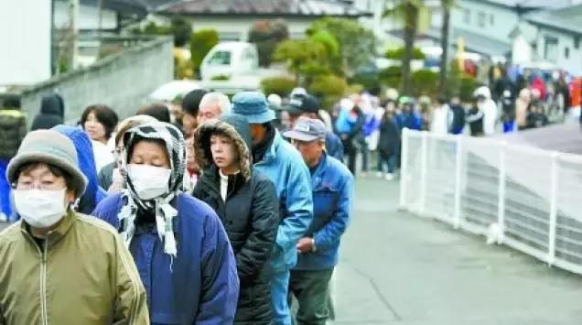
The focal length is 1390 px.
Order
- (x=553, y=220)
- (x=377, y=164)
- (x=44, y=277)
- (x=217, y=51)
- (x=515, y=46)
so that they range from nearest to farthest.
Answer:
1. (x=44, y=277)
2. (x=553, y=220)
3. (x=377, y=164)
4. (x=217, y=51)
5. (x=515, y=46)

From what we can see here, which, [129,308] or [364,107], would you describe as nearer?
[129,308]

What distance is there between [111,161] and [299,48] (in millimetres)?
35715

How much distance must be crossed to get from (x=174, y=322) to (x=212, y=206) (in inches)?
71.0

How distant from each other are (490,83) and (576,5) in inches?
747

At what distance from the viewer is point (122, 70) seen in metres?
33.9

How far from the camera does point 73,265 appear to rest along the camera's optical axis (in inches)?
187

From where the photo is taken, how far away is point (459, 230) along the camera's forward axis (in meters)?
17.5

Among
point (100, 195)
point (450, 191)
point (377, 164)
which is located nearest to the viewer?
point (100, 195)

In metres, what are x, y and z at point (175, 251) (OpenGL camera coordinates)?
(-0.45, -0.34, -5.39)

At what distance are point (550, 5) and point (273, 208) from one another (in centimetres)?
6699

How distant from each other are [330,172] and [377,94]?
37.5 m

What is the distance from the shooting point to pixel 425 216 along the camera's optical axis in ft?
63.9

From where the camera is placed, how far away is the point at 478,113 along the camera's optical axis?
3088 centimetres

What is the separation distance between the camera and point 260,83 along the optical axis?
4303 centimetres

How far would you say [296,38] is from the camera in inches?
2222

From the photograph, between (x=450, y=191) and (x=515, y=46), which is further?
(x=515, y=46)

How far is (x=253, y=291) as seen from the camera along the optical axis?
7383mm

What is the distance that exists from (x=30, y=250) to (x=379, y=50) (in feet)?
169

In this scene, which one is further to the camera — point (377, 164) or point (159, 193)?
point (377, 164)

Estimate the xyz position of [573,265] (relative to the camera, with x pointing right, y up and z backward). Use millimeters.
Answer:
(2745, -1006, -13555)

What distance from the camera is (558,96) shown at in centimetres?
4116

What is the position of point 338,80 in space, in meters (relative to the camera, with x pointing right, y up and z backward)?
(1.38, 2.41, -40.75)
